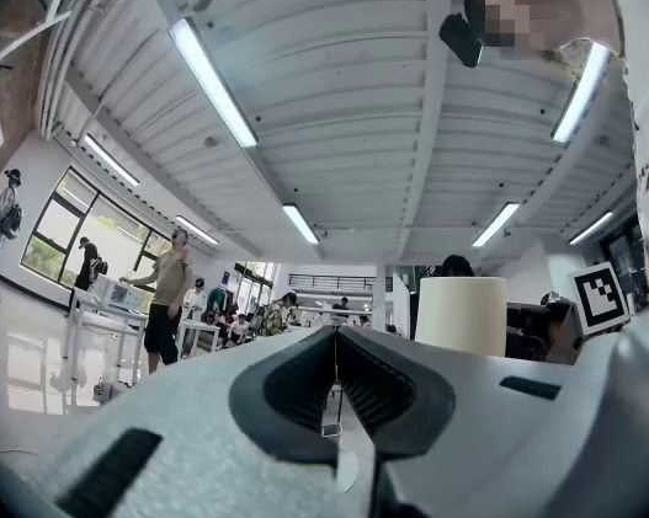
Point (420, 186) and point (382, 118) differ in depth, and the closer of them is point (382, 118).
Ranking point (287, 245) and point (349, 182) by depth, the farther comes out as point (287, 245).
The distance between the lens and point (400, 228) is 2.91 metres.
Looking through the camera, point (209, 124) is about 1.65 metres away.
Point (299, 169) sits 2.25 metres from the camera.
